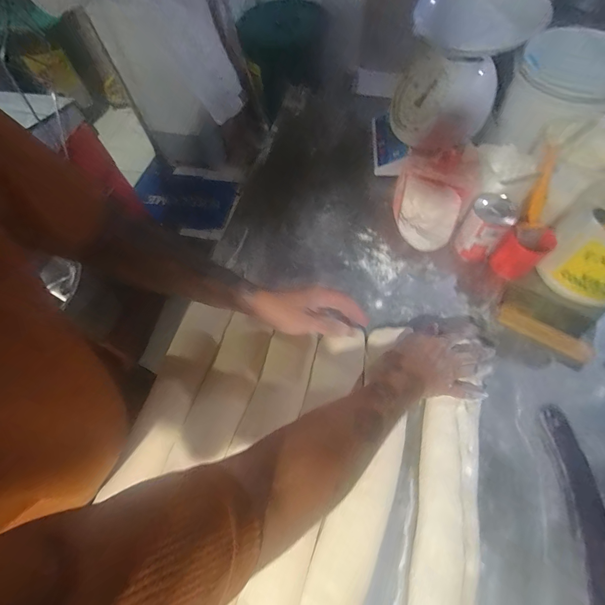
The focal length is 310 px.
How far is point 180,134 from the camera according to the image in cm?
167.3

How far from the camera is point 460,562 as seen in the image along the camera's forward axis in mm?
382

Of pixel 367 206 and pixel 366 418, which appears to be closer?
pixel 366 418

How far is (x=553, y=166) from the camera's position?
52.7 centimetres

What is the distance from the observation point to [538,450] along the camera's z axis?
1.507 ft

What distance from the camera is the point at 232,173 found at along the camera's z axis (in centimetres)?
180.0

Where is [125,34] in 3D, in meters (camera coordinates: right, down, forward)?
(-0.763, -1.155, 1.336)

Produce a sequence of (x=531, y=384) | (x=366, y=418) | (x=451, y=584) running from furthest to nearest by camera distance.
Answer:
(x=531, y=384)
(x=451, y=584)
(x=366, y=418)

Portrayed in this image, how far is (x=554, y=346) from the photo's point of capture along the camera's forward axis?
0.516 meters

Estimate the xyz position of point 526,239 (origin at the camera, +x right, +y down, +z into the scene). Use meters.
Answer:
(0.386, -0.109, 0.534)

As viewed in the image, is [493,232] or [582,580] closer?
[582,580]

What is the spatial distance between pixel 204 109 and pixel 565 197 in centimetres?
153.8

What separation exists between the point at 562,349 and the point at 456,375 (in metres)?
0.212

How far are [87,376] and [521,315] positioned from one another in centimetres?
66.6

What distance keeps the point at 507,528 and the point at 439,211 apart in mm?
542

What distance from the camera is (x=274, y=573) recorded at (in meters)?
0.383

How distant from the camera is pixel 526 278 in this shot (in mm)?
578

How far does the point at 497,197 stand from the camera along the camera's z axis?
54.7 cm

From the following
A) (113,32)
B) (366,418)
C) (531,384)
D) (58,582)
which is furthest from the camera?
(113,32)

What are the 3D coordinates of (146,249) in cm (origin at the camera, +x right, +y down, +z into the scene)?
(-21.0, -7.1, 41.7)

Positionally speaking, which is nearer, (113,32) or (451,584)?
(451,584)

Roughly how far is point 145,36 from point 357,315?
1640 mm

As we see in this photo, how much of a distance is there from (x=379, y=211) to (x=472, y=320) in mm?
291
